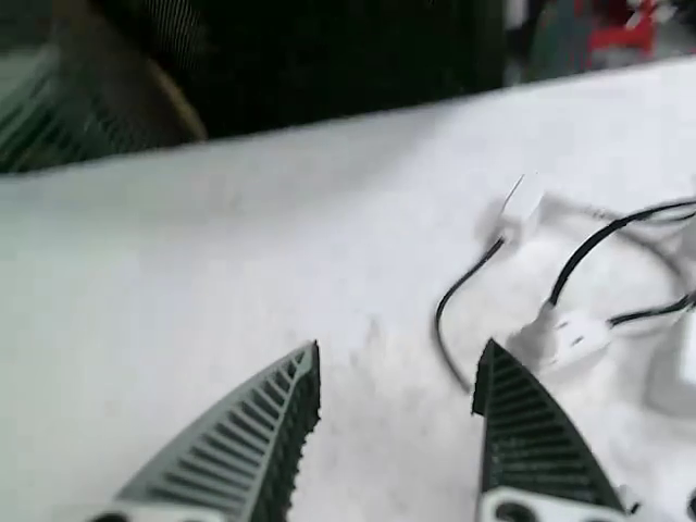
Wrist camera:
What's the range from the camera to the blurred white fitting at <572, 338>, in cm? 27.5
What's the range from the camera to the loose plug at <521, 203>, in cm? 35.0
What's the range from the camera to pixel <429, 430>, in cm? 26.9
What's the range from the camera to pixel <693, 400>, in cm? 23.5
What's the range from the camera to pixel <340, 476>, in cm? 25.9
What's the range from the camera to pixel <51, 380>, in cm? 34.4
